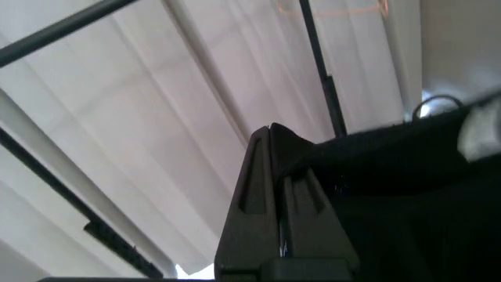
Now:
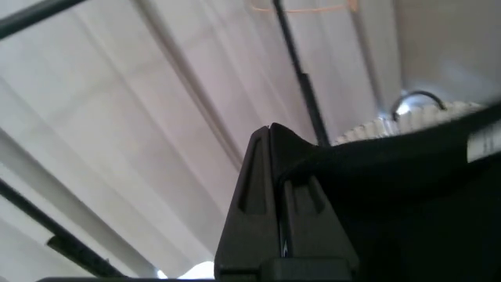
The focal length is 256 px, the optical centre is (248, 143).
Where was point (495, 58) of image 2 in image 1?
out of view
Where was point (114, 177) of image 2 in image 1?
[138, 168]
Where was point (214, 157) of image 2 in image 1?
[233, 153]
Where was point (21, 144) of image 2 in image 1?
[55, 134]
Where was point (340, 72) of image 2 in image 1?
[362, 72]
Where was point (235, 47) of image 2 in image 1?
[258, 45]
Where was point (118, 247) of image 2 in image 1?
[139, 236]
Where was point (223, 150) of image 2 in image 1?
[242, 146]
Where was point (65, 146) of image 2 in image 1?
[94, 137]
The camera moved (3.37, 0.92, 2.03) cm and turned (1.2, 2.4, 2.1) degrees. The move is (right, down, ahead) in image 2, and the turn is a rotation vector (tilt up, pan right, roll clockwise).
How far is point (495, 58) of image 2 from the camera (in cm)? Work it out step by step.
In image 1: out of view, so can't triangulate
Estimated depth ≈ 112.2 cm
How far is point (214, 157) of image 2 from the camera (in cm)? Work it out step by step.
In image 1: (233, 153)
Lens distortion: small
Corrected for the turn = (233, 153) rotated by (-1.2, -2.4, -2.1) degrees = (223, 159)
Parallax in x = 223 - 214 = 9 px, too small to triangulate
Estimated depth ≈ 108.9 cm
